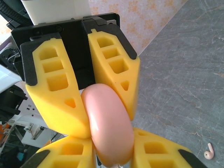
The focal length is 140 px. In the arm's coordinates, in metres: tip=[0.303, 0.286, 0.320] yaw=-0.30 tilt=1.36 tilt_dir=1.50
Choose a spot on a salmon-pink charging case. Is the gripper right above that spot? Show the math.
Salmon-pink charging case: at (108, 122)
Spot straight below the gripper: (114, 134)
Gap right in the picture ≈ 0.021 m (measured in the arm's xy plane; from this camera angle, the point appears left of the landing spot)
Gap up in the picture ≈ -0.010 m (measured in the arm's xy plane; from this camera angle, the point appears above the landing spot)
Picture right, in the arm's axes = (cos(yaw), sin(yaw)) = (cos(-0.30), sin(-0.30)) = (0.955, -0.296)
Picture up, in the arm's axes = (-sin(yaw), cos(yaw)) = (0.296, 0.955)
Move = gap right · picture right + gap up · picture up = 0.021 · (0.955, -0.296) + (-0.010) · (0.296, 0.955) = (0.017, -0.016) m
Target = tip + move = (0.303, 0.286) + (0.017, -0.016) = (0.320, 0.270) m
Length of the move = √(0.017² + (-0.016)²) = 0.023 m
Lined up (within 0.02 m)? 0.023 ≥ 0.02, so no
